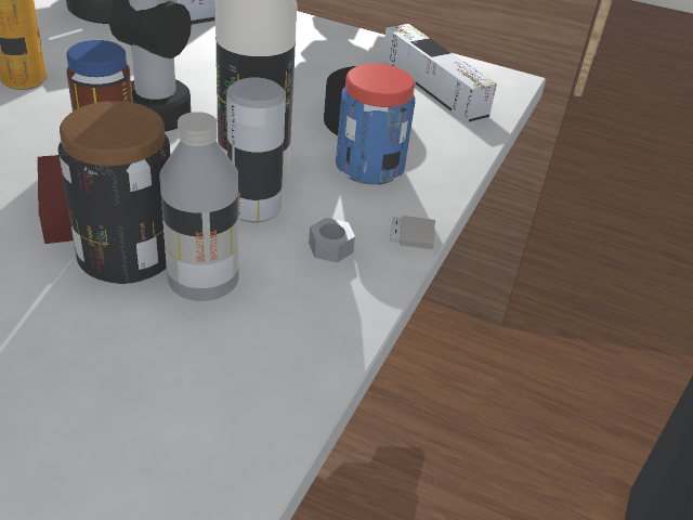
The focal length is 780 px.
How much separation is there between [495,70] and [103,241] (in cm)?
65.0

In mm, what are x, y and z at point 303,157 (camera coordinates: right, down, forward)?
(-48, -114, 875)

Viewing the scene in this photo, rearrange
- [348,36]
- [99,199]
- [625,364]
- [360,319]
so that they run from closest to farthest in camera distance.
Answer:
[99,199] < [360,319] < [348,36] < [625,364]

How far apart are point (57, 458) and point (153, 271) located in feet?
0.638

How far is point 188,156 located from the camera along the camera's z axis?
60.7 centimetres

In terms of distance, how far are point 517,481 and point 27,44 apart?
43.63 inches

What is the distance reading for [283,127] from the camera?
725 millimetres

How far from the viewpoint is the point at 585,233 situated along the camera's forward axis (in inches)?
82.71

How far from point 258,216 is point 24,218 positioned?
0.730ft

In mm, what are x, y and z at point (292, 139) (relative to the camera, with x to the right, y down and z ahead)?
(-62, -139, 903)

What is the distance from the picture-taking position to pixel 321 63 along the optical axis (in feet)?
3.484

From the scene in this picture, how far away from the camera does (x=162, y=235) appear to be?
677mm

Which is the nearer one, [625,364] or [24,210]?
[24,210]

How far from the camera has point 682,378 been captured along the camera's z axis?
171.2cm

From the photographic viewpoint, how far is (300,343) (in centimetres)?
65.2

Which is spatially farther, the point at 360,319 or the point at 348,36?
the point at 348,36

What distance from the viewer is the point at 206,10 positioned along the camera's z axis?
3.678 ft
